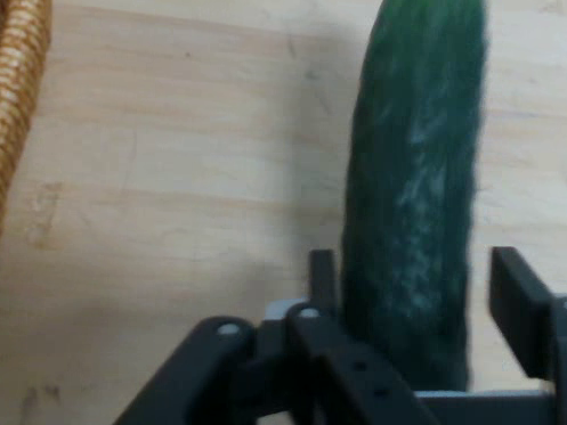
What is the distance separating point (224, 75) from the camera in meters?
0.261

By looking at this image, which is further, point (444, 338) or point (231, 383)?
point (444, 338)

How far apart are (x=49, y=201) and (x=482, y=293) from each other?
0.153 m

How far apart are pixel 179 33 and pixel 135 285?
3.93 inches

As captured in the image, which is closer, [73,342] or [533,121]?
[73,342]

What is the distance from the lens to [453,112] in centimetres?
17.0

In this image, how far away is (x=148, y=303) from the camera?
228mm

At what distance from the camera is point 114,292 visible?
0.228m

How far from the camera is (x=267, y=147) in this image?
0.831 feet

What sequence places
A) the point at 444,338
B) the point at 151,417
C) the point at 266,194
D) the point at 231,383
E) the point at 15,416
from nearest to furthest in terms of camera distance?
the point at 151,417 < the point at 231,383 < the point at 444,338 < the point at 15,416 < the point at 266,194

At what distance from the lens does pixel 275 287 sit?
9.26 inches

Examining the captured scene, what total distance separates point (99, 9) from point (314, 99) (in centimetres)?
8.8

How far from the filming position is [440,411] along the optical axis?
0.114 m

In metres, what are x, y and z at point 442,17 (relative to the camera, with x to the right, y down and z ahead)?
(0.039, -0.049, 0.171)

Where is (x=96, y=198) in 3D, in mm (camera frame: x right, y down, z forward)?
(-64, -5, 238)

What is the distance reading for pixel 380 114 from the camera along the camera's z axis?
0.564 ft

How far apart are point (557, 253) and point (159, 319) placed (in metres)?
0.145

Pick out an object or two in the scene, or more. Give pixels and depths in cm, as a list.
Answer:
- pale board (188, 162): 24.7 cm
- woven basket (5, 139): 17.0 cm
- cucumber (415, 139): 16.7 cm
